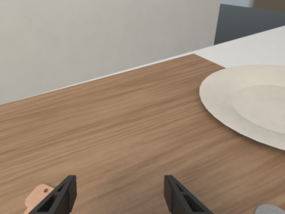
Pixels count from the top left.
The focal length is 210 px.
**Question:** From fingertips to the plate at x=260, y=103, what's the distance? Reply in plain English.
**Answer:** The plate at x=260, y=103 sits 20 cm from the gripper's fingertips.

